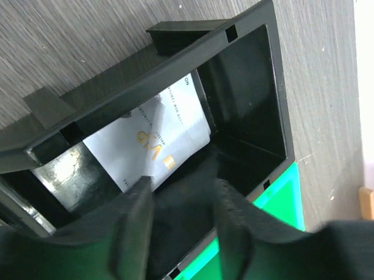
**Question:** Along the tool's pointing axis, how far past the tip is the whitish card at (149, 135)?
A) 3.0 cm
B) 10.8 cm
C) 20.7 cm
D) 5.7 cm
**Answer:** D

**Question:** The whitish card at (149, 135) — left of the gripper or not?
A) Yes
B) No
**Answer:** A

